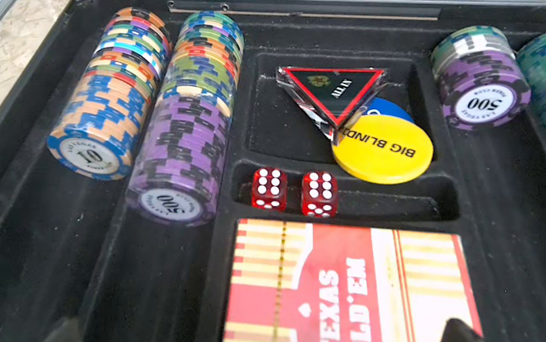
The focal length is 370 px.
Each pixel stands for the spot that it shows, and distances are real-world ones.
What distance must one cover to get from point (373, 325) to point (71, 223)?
137 mm

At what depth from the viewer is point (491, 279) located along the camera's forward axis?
0.500 feet

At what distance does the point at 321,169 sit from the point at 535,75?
4.83 inches

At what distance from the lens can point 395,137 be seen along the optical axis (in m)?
0.182

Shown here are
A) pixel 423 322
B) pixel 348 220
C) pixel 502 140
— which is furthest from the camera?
pixel 502 140

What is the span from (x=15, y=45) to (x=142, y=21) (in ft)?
0.437

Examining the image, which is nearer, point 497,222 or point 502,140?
point 497,222

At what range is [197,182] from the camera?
15.3 centimetres

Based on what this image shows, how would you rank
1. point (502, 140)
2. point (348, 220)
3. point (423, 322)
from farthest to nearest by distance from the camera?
1. point (502, 140)
2. point (348, 220)
3. point (423, 322)

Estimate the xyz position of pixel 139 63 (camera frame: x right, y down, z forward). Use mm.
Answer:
(-70, -53, 187)

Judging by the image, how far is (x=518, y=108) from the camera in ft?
0.612

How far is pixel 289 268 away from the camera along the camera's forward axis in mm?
149

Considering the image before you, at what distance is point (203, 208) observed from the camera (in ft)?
0.517

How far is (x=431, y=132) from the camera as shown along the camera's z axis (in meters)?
0.186

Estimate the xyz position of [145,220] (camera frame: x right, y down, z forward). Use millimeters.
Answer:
(-57, 20, 167)

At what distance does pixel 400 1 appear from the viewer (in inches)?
7.65

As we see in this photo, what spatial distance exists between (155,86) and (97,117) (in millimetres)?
37

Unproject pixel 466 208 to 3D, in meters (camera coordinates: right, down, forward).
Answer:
(0.082, 0.014, 0.163)

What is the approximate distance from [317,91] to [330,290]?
0.321ft

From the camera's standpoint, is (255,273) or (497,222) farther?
(497,222)

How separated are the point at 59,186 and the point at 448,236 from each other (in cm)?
17.5

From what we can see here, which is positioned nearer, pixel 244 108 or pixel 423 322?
pixel 423 322

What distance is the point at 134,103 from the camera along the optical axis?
0.176 meters
